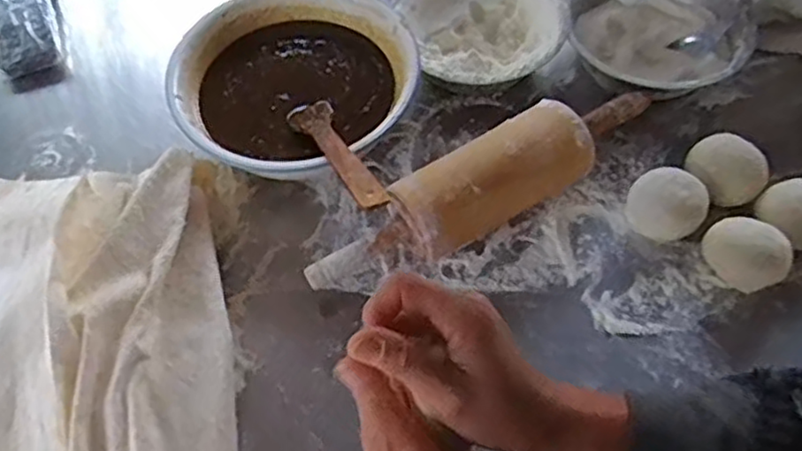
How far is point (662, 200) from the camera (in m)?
0.614
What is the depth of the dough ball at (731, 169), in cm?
65.3
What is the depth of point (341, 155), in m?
0.613
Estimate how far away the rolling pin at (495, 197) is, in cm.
63.6
